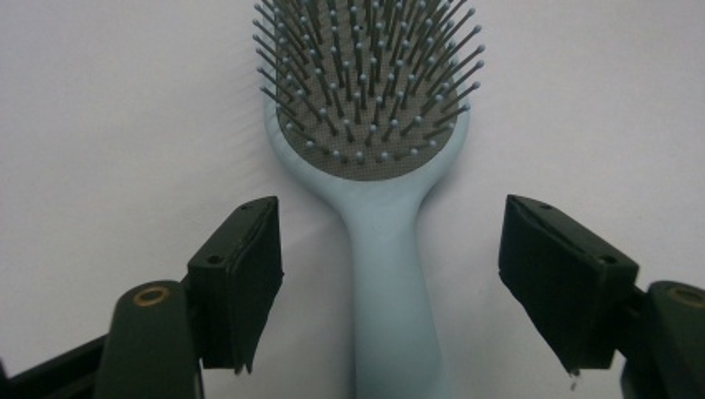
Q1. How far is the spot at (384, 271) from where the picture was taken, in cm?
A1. 9.1 cm

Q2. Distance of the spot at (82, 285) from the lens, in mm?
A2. 124 mm

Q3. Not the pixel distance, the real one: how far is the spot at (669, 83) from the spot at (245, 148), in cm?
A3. 17.2 cm

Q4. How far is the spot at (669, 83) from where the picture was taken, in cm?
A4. 14.5 cm

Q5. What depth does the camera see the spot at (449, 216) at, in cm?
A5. 13.0 cm

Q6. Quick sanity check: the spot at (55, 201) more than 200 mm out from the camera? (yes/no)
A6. No

